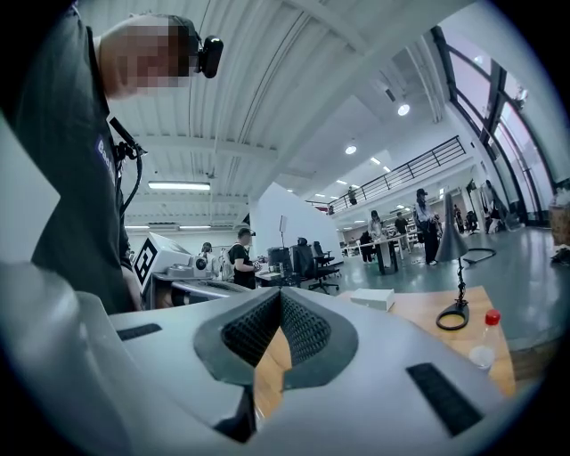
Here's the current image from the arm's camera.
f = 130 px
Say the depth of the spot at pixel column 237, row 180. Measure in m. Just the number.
2.87
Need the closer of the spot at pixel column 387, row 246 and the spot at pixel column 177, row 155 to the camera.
spot at pixel column 177, row 155
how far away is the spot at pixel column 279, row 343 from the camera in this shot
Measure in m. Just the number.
0.51
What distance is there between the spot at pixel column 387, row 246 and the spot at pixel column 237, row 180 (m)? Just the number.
3.69
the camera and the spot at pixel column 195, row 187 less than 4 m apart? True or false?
true
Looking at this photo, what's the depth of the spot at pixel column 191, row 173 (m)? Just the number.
2.27
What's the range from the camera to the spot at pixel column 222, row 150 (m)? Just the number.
1.71
